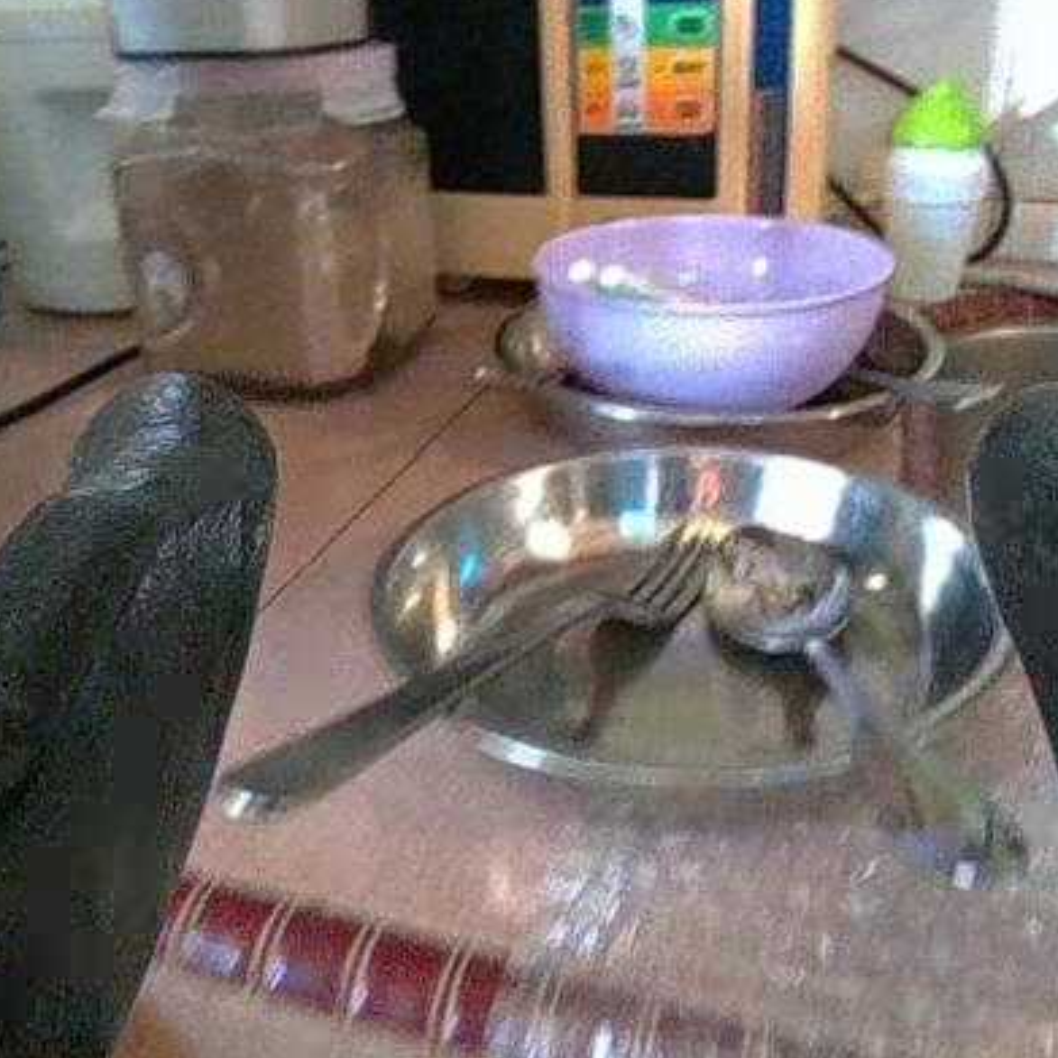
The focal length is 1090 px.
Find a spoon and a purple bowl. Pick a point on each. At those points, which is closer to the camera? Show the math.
Spoon: pixel (777, 591), depth ≈ 31.5 cm
Purple bowl: pixel (645, 353), depth ≈ 39.6 cm
Comparison: 31.5 < 39.6
Answer: spoon
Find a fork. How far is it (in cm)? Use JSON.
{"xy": [320, 745], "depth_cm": 22.6}
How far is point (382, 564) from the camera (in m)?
0.296
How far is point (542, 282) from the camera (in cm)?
42.0
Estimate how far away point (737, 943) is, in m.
0.214
